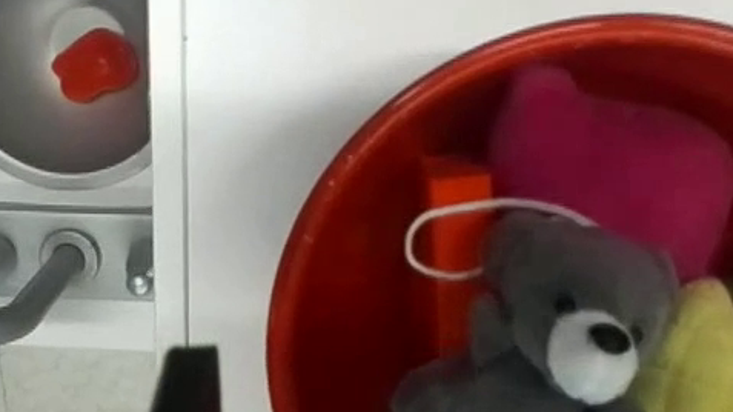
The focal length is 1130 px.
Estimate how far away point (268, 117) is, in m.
0.301
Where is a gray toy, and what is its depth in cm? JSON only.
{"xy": [572, 317], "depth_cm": 23.3}
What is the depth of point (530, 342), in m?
0.240
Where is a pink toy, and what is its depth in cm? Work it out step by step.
Position in the image: (600, 156)
Edges: (500, 111), (728, 219)
Apparent size = sqrt((728 - 500)^2 + (219 - 111)^2) = 252 px
Real size: about 6.1 cm
Distance from the camera = focal length * real size / apparent size = 1130 * 6.1 / 252 = 27.4 cm
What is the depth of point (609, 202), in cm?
25.8
